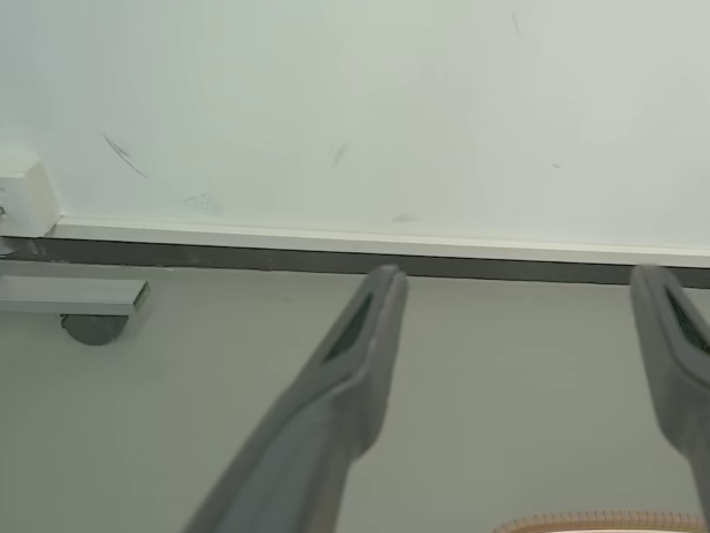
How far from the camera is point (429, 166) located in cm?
73.5

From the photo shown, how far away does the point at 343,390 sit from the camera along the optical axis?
0.083 meters

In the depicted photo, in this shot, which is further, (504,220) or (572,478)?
(504,220)

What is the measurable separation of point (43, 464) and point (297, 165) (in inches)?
16.54

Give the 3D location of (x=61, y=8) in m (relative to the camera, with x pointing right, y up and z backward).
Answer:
(-0.314, 0.283, -0.686)

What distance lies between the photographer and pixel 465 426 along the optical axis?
64.3 centimetres

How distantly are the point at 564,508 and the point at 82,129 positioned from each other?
2.361 feet

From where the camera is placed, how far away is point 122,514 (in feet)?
2.006

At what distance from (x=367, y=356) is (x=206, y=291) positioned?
788mm

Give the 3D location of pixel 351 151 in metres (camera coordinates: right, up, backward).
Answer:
(-0.003, 0.148, -0.738)

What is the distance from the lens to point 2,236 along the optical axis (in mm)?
854

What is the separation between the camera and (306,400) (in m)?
0.082

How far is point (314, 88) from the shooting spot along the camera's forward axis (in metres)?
0.694

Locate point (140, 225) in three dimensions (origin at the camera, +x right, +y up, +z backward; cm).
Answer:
(-28.3, 5.9, -86.0)

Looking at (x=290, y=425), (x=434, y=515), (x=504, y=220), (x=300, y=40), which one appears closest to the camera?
(x=290, y=425)

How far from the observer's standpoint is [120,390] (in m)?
0.731

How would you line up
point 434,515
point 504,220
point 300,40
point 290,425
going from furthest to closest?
point 504,220, point 300,40, point 434,515, point 290,425

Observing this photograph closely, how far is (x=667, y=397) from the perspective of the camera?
0.076 meters

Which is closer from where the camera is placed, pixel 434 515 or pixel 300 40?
pixel 434 515

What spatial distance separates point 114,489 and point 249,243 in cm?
34.0

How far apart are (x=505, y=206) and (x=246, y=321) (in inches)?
14.89

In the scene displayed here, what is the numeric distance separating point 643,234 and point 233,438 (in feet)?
1.946
